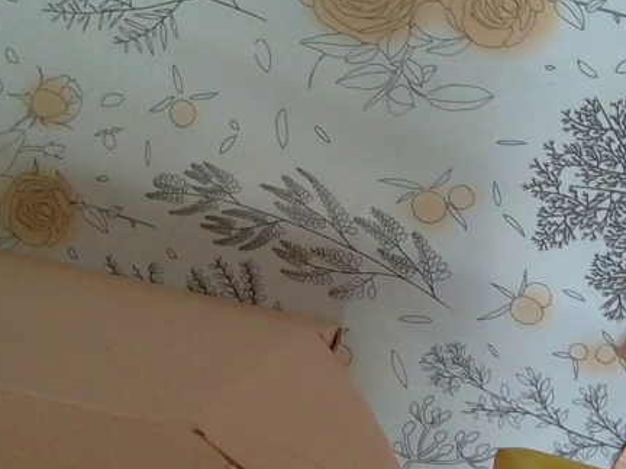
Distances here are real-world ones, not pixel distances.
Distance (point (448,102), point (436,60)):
1.4 cm
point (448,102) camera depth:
18.4 cm
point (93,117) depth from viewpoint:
20.3 cm
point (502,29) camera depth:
17.9 cm
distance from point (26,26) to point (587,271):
20.9 cm
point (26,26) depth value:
20.4 cm
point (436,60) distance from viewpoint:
18.3 cm
